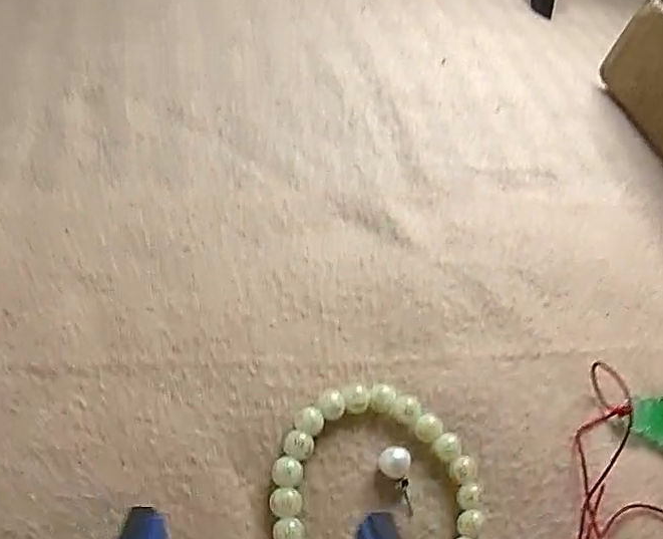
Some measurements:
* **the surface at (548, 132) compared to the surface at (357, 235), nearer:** the surface at (357, 235)
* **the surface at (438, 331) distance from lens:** 7 inches
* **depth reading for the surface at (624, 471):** 7 inches
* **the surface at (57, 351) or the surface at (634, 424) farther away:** the surface at (634, 424)
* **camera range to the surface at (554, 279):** 8 inches
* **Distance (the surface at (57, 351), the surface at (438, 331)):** 4 inches
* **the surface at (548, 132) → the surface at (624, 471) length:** 6 inches
